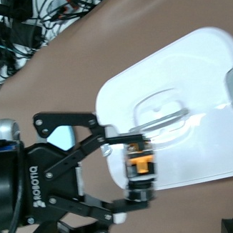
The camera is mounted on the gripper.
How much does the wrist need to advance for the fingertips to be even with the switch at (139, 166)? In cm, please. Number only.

12.4

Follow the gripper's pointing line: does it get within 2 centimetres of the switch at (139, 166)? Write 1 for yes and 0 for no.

1

